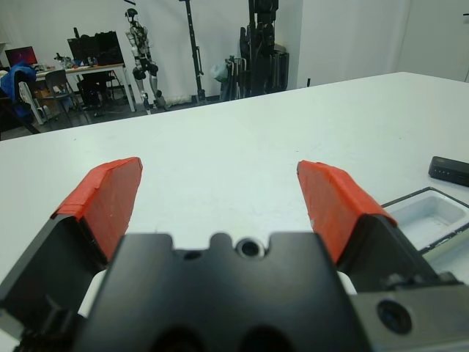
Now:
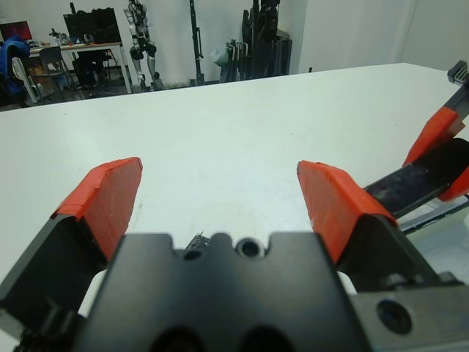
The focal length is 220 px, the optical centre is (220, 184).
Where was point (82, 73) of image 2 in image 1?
[86, 94]
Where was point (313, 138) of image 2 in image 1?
[317, 154]
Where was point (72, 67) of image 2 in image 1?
[76, 89]
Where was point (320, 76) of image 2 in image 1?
[321, 89]
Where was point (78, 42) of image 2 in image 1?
[82, 64]
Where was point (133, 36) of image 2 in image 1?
[135, 57]
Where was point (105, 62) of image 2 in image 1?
[108, 83]
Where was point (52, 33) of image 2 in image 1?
[57, 57]
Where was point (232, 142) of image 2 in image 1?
[237, 161]
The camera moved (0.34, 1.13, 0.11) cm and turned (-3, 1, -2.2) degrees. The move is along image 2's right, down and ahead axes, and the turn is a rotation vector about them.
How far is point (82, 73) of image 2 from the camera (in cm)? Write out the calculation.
Same point in image 1: (86, 94)
Lens distortion: small
Corrected for the turn = (86, 94) rotated by (3, -1, 2.2) degrees = (81, 74)
Disparity in x = 81 - 82 = -1 px, too small to triangulate
Estimated depth ≈ 275.8 cm
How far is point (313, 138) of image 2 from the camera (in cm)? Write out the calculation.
Same point in image 1: (317, 154)
Lens distortion: small
Corrected for the turn = (317, 154) rotated by (3, -1, 2.2) degrees = (315, 146)
Disparity in y = 146 - 138 = 8 px, too small to triangulate
Estimated depth ≈ 31.8 cm
